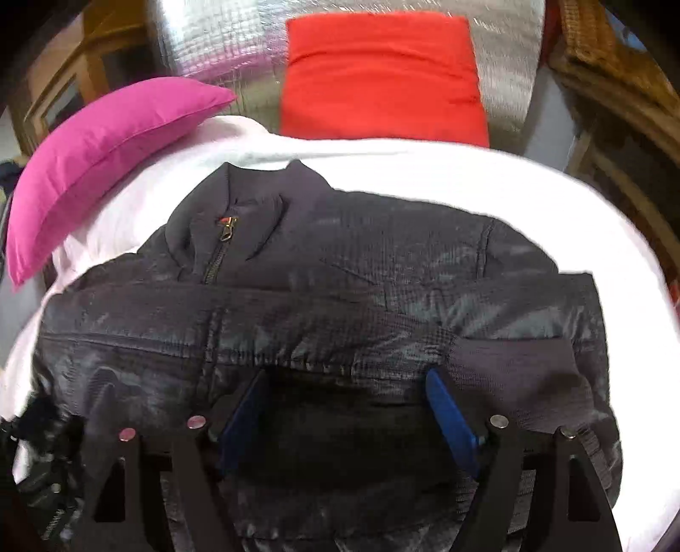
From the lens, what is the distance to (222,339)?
11.8 centimetres

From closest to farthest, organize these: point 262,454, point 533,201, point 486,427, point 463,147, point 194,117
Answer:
1. point 486,427
2. point 262,454
3. point 194,117
4. point 533,201
5. point 463,147

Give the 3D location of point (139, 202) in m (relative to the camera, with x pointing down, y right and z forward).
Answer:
(-0.120, -0.253, 0.233)

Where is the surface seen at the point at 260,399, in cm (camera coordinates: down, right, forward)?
(4.2, -3.5, 10.1)

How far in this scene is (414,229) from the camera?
0.176 metres

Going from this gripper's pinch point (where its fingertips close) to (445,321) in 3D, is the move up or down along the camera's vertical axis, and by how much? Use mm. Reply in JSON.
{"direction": "up", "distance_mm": 25}

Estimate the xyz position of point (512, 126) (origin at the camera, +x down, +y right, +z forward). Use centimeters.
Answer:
(-45.4, 44.2, 46.6)

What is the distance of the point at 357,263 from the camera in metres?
0.163

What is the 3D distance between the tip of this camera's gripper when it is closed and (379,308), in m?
0.038

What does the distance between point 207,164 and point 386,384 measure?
0.302 metres

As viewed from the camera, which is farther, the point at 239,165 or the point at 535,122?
the point at 535,122

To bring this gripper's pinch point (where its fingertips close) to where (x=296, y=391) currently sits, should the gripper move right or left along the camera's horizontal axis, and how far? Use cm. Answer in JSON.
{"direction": "left", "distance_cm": 2.4}

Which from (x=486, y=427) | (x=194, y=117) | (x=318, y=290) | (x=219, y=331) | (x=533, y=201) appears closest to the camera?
(x=486, y=427)

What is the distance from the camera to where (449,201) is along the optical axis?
0.229 m

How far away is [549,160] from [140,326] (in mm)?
968

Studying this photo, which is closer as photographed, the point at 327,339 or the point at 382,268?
the point at 327,339

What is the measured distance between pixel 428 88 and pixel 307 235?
15.38 inches

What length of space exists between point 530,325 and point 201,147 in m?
0.379

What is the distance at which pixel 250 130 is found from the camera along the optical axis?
0.308m

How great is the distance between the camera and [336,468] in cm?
9.4

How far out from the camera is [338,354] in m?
0.116

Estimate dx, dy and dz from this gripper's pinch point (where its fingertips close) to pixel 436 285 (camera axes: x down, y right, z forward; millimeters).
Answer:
(-44, 52, 16)

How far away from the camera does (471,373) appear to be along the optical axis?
0.374ft

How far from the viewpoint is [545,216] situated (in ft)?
0.718

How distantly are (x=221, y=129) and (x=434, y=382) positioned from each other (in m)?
0.394

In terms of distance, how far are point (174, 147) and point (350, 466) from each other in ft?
1.249

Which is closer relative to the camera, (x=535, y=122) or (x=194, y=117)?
(x=194, y=117)
